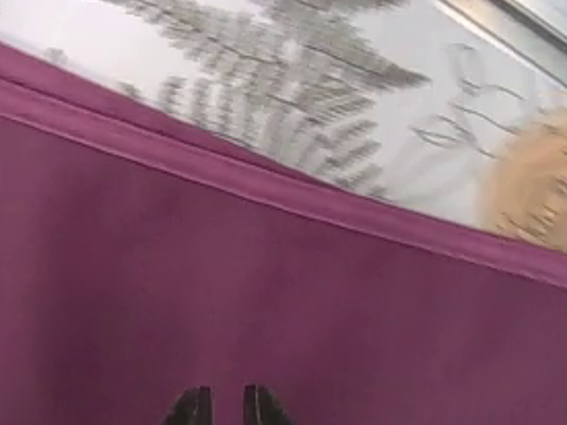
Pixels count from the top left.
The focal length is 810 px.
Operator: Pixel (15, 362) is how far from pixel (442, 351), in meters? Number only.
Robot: 0.099
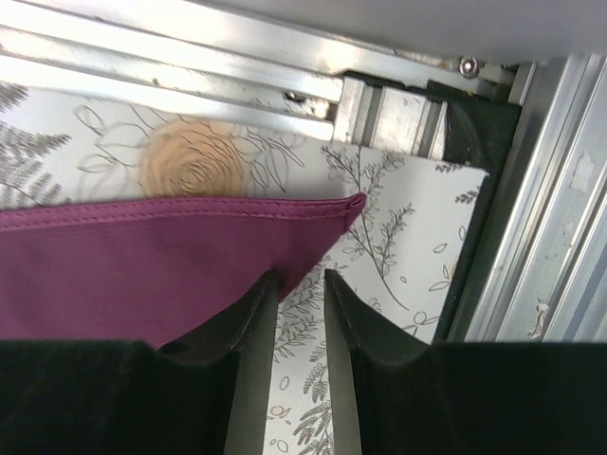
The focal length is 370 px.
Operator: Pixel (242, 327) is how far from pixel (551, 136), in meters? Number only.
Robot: 0.161
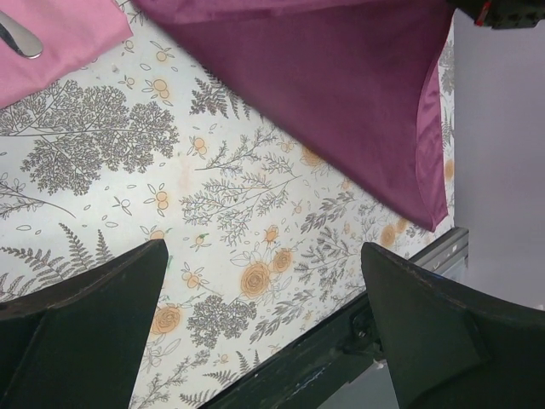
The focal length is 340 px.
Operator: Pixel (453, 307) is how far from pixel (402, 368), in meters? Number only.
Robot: 0.039
